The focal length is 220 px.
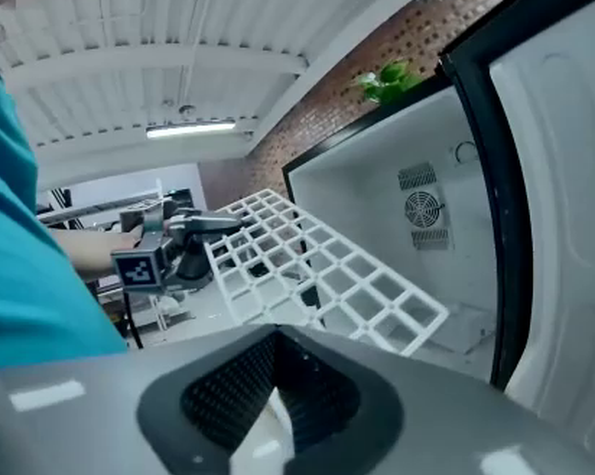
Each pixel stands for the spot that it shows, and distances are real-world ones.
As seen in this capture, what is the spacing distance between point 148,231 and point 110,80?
2910 mm

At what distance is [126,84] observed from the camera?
175.2cm

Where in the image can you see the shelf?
[325, 264]

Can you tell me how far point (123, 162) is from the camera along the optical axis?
2832 mm

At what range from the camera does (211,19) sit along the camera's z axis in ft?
4.477

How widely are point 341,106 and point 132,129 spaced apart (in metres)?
3.175

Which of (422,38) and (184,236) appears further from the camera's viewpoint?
(422,38)

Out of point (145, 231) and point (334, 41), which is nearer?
point (145, 231)

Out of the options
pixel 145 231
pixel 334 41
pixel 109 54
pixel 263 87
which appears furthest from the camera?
pixel 263 87

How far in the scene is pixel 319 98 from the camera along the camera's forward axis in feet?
7.758

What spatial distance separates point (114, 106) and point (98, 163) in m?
1.194

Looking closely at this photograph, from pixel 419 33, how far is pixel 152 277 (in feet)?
7.614

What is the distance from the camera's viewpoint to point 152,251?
22.4cm

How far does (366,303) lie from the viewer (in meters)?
0.506

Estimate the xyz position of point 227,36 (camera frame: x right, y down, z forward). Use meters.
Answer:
(-0.703, -2.077, 1.646)

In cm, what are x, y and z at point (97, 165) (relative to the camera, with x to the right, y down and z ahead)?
(-327.8, -112.7, 262.1)

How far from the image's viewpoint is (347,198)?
531 millimetres

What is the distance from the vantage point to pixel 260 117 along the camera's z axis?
3428mm
